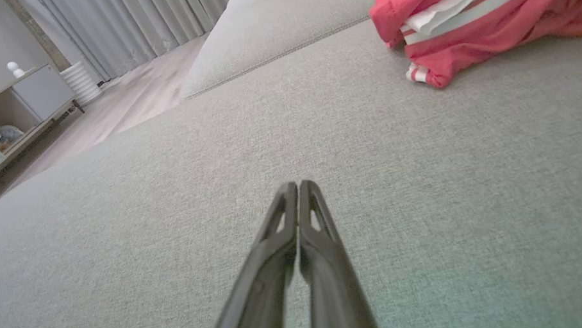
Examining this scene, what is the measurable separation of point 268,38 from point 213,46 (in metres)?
0.206

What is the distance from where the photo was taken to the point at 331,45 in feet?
1.274

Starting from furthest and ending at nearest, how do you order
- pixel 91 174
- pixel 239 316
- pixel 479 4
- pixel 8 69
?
pixel 8 69
pixel 91 174
pixel 479 4
pixel 239 316

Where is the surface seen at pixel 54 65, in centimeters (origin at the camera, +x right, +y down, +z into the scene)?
(-209.3, -86.8, 276.8)

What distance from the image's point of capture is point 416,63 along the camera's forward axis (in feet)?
0.783

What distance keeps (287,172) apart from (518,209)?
0.137 meters

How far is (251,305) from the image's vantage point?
62 mm

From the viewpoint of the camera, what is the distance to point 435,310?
0.439 feet

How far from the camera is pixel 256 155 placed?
0.255 m

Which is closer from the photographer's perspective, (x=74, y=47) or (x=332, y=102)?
(x=332, y=102)

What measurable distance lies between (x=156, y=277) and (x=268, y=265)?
0.168 meters

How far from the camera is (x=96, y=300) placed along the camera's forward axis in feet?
0.707

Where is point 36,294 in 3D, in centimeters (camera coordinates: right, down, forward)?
(-20.3, 10.4, 24.6)

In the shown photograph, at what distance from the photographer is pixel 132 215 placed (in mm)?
267

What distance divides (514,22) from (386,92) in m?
0.093

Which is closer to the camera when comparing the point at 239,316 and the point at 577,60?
the point at 239,316

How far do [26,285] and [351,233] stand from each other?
10.99 inches

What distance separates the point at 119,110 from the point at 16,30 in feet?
5.099

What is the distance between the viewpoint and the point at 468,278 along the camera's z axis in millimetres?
137

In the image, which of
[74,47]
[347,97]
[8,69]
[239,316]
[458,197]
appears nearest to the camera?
[239,316]

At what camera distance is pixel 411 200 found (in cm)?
17.2

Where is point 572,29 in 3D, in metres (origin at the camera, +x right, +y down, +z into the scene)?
(0.194, -0.093, 0.208)

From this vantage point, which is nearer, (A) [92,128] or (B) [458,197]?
(B) [458,197]
